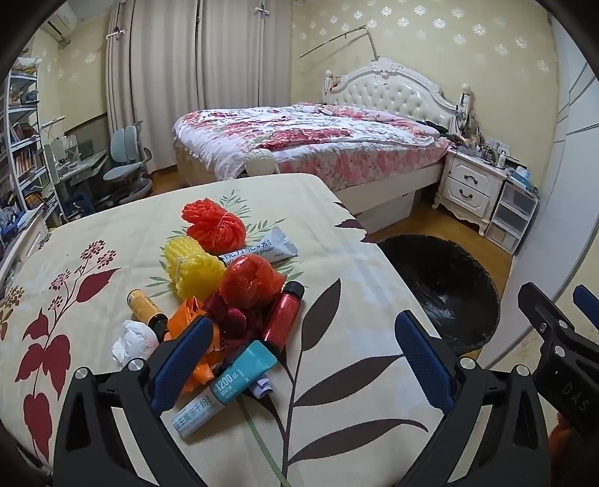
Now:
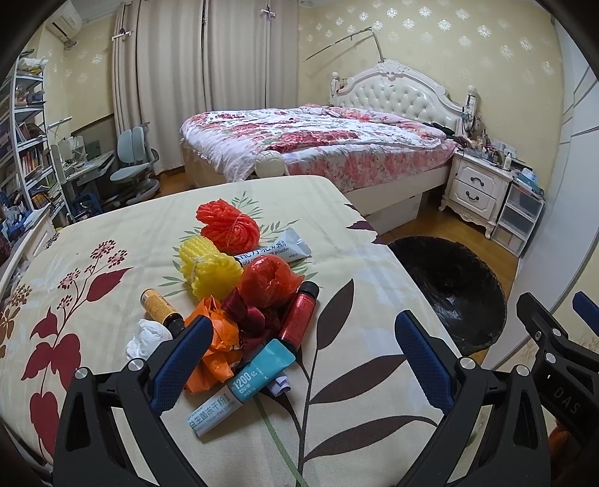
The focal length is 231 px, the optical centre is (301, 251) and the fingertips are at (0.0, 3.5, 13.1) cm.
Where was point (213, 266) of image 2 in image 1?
[196, 266]
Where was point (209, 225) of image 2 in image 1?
[195, 225]
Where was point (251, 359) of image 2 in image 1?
[233, 361]
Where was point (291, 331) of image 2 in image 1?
[274, 332]
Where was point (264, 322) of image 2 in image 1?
[245, 323]
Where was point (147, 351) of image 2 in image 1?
[131, 352]
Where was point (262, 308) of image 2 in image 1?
[243, 309]
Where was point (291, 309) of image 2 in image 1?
[274, 310]
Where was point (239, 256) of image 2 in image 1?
[223, 256]
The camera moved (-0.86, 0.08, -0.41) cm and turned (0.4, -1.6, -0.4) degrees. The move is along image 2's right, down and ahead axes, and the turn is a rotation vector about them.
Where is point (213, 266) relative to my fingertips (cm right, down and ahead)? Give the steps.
Same point in image 1: (196, 266)
Lens distortion: small
With the camera's turn undone = (196, 266) rotated by (-0.4, 1.6, 0.4) degrees = (204, 267)
Disparity in x = 204 - 213 = -9 px, too small to triangulate
Estimated depth ≈ 19.0 cm
Right of the camera ≈ -7.6 cm
Down from the camera ≈ 1.3 cm
Offset = (right, down, depth) - fingertips = (-7.6, 1.3, 19.0) - (0.0, 3.5, 13.1) = (-7.6, -2.2, 5.9) cm
If I closed now, would that point be between the fingertips? no
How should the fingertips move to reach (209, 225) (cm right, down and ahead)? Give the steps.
Same point in image 1: (195, 225)
Lens distortion: small
With the camera's turn undone = (195, 225) rotated by (-0.4, 1.6, 0.4) degrees = (203, 226)
Disparity in x = 203 - 209 = -6 px, too small to triangulate
Estimated depth ≈ 25.8 cm
Right of the camera ≈ -10.9 cm
Down from the camera ≈ -3.1 cm
Offset = (right, down, depth) - fingertips = (-10.9, -3.1, 25.8) - (0.0, 3.5, 13.1) = (-10.9, -6.6, 12.7) cm
If I closed now, would that point be between the fingertips? no
